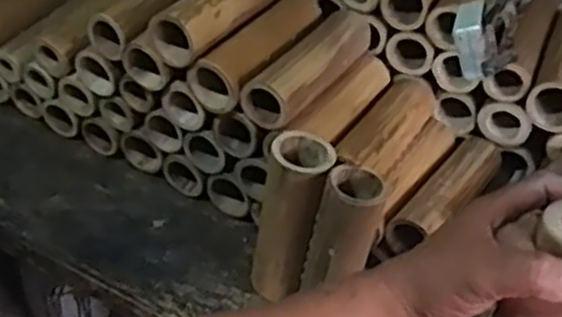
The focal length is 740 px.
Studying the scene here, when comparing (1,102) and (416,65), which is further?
(1,102)

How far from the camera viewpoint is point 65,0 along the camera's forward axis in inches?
37.79

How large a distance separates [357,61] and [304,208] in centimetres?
21.8

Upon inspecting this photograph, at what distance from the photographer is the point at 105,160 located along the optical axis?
88.4cm

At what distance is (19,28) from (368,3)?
17.22 inches

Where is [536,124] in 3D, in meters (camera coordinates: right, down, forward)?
(0.269, -0.036, 0.790)

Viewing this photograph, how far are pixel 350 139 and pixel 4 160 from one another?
16.43 inches

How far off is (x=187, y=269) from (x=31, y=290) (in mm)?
528

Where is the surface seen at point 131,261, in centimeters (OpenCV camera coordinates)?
(-15.7, 10.9, 77.9)

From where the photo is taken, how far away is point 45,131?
905 mm

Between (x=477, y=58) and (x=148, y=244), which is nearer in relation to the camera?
(x=477, y=58)

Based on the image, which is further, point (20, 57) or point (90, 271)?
point (20, 57)

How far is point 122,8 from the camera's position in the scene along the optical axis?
76.5cm

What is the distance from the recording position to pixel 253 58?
74.4 centimetres

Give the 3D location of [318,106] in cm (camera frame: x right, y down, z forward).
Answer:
(3.8, -5.3, 75.1)

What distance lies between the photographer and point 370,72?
2.679 ft

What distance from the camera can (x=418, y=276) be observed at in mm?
459

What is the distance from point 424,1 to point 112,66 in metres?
0.34

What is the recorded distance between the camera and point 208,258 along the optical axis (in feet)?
2.58

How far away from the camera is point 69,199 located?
83.2cm

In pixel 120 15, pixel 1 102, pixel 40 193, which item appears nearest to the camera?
pixel 120 15

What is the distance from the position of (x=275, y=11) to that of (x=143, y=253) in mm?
293

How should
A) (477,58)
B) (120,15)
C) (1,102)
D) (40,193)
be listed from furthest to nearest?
1. (1,102)
2. (40,193)
3. (120,15)
4. (477,58)
